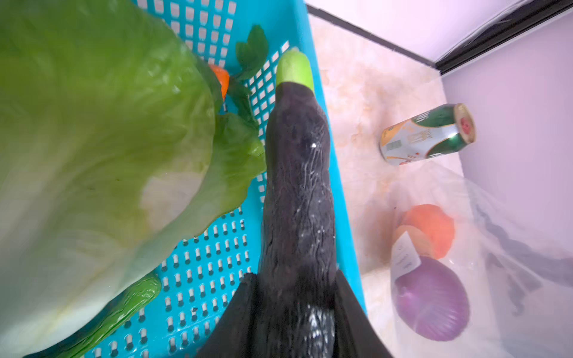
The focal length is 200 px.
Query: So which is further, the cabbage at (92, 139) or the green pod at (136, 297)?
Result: the green pod
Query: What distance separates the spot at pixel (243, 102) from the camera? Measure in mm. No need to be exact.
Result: 204 mm
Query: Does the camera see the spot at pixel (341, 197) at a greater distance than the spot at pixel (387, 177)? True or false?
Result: false
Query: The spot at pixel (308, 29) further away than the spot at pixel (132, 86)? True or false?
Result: true
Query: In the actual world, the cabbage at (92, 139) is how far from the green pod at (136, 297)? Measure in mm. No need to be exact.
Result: 131 mm
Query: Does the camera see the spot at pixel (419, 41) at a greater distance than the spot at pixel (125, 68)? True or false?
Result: true
